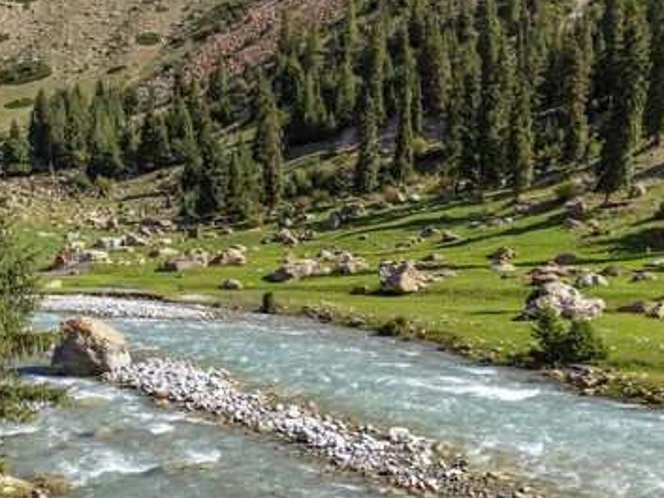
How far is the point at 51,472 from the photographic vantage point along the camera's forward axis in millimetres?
26603

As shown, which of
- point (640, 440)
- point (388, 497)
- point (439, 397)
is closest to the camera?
point (388, 497)

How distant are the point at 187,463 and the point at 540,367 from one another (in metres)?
21.7

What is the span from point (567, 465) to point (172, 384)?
20.2 m

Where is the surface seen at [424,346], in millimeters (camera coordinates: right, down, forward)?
(5817, 6298, 47936)

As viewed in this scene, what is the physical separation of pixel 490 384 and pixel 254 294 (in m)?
32.8

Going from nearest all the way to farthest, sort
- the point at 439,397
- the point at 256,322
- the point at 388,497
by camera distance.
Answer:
the point at 388,497 < the point at 439,397 < the point at 256,322

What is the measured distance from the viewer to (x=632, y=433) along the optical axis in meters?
30.9

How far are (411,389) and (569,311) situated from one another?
16.9 meters

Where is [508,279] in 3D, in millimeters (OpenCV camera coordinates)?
(14816, 2618, 64444)

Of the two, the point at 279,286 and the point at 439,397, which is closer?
the point at 439,397

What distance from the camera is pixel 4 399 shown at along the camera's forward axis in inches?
1018

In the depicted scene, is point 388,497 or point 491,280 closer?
point 388,497

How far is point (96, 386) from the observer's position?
39.3 m

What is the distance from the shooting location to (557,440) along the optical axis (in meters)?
30.0

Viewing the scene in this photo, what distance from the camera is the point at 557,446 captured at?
29319 mm

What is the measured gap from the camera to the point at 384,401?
116 ft

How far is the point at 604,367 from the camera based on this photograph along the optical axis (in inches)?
1570

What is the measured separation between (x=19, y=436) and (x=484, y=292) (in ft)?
130

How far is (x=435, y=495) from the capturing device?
81.9 feet

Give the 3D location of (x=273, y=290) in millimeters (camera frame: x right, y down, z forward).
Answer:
(-5480, 3886, 68463)

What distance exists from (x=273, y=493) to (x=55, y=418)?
13949 mm

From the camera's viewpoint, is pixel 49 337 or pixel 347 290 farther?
pixel 347 290
